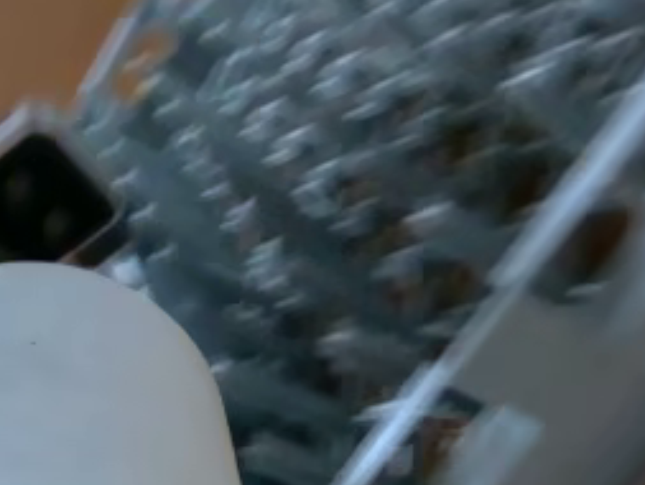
Q1. Give me the range from the camera to the spot at (x=442, y=381). (in inches) Tell me briefly.
A1. The spot at (x=442, y=381) sits 9.3 inches from the camera.

Q2. What's the range from the camera to the spot at (x=246, y=248)? (in inches) Use a full sentence.
A2. From the lens, the spot at (x=246, y=248) is about 20.5 inches away.

Q3. how far away is the spot at (x=455, y=412) from the camera in this shot
(in inches) Use a full sentence.
A3. Judging by eye, the spot at (x=455, y=412) is 10.1 inches from the camera.

Q4. How far away from the viewer does the spot at (x=8, y=276) sit? (in inches) Use a full sentence.
A4. The camera is separated from the spot at (x=8, y=276) by 4.5 inches.

